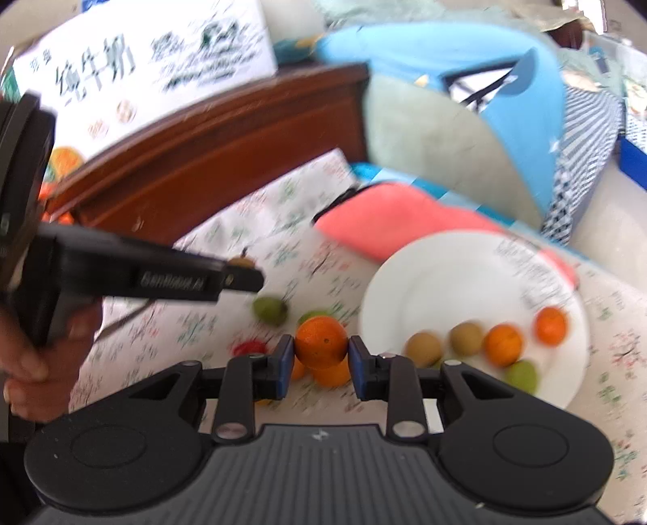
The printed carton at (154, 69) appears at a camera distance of 11.0 inches.
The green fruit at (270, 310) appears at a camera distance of 10.4 inches.
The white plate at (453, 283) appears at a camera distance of 10.2 inches.
